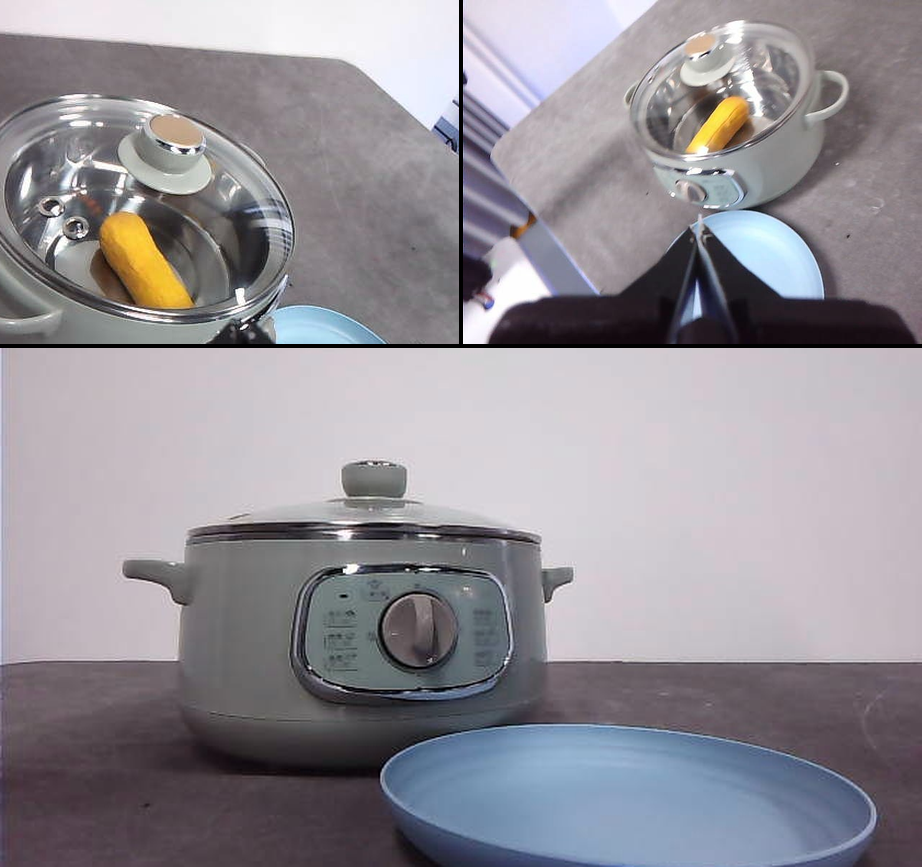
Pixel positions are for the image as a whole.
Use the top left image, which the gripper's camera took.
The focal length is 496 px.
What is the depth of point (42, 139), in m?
0.391
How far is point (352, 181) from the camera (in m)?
0.783
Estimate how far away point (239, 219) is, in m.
0.457
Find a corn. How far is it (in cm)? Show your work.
Location: (143, 261)
Edge pixels: (120, 280), (162, 253)
Span in pixels = √((162 − 120)² + (280 − 253)²) = 50 px
Physical span ≈ 4.0 cm
Depth = focal length × physical span ÷ span in pixels = 496 × 4.0 ÷ 50 = 39.7 cm
